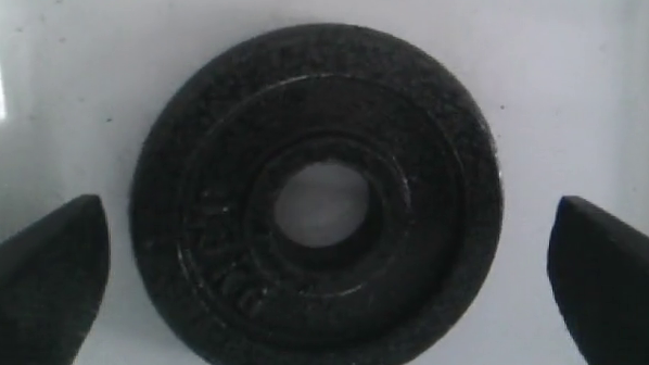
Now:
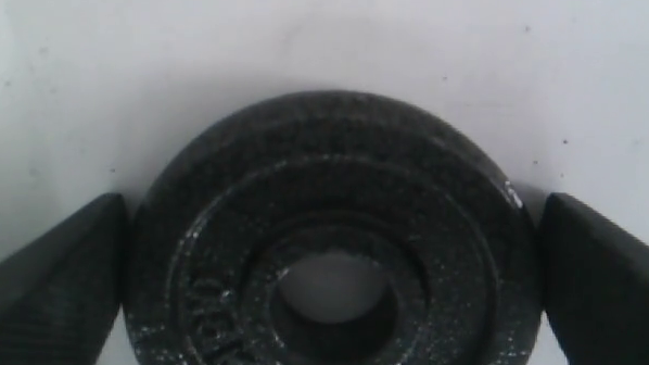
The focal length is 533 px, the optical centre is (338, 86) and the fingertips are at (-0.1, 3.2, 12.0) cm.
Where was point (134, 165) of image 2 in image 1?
[132, 110]
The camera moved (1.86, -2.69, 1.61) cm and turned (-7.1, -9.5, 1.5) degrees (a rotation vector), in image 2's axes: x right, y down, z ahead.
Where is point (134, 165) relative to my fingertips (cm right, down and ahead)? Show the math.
Same point in image 1: (132, 110)
Lens distortion: small
With the camera's turn undone = (132, 110) rotated by (7.1, 9.5, -1.5) degrees = (228, 48)
Shift in y = 48 - 165 = -117 px
Pixels from centre = 48 - 86 = -38 px
Depth = (focal length · move down - pixels from centre · move ahead) / shift = (533 · (-2.69) - (-38) · 1.61) / (-117) = (-1433.77 - (-61.18)) / (-117) = -1372.59 / (-117) = 11.7 cm
Right of the camera = (x - centre x) · depth / focal length = (134 - 338) · 11.7 / 533 = -4.5 cm
Down from the camera = (y - centre y) · depth / focal length = (165 - 86) · 11.7 / 533 = 1.7 cm
From the fingertips = (right, down, depth) - fingertips = (-4.5, 1.7, 11.7) - (-0.1, 3.2, 12.0) = (-4.4, -1.5, -0.3) cm
Between the fingers? maybe
